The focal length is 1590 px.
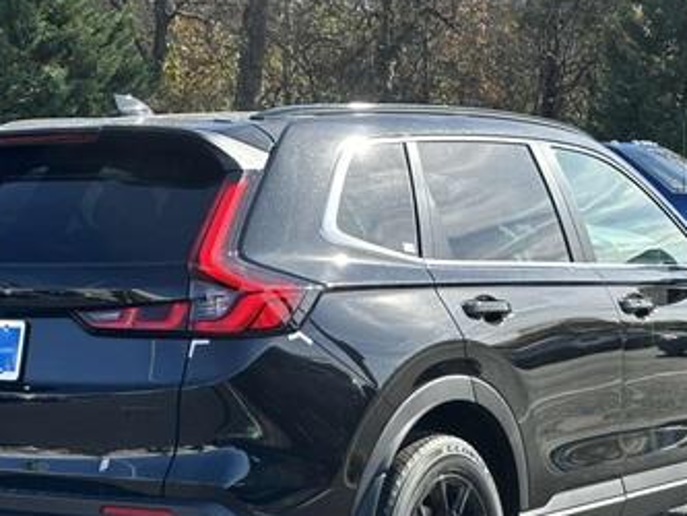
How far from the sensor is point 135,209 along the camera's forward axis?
469 centimetres

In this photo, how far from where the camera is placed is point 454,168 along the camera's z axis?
5520 millimetres

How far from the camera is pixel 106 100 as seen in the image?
101 ft

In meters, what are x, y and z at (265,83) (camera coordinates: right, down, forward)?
(-1.81, -4.02, 37.04)

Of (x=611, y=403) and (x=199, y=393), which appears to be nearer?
(x=199, y=393)

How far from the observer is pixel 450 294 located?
5094 millimetres

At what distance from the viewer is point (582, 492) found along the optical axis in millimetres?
5677

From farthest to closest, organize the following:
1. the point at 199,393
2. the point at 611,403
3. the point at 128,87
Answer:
1. the point at 128,87
2. the point at 611,403
3. the point at 199,393

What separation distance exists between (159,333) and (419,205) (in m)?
1.18

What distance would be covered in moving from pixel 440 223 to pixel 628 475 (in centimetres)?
135

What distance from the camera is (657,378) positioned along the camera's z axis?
609 centimetres

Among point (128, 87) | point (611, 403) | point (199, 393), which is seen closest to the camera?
point (199, 393)

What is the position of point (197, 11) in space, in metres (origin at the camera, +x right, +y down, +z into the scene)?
(-3.35, -5.62, 36.66)

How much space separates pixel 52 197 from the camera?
4.84 metres

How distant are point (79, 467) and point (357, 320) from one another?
92 centimetres

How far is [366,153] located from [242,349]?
993 mm

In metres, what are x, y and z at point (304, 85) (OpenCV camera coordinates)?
(-0.88, -3.84, 35.83)

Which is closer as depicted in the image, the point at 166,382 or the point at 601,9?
the point at 166,382

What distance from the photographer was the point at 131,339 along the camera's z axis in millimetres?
4456

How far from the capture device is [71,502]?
175 inches

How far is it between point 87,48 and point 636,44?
1071cm

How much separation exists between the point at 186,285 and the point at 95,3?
29438 millimetres

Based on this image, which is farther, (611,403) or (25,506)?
(611,403)
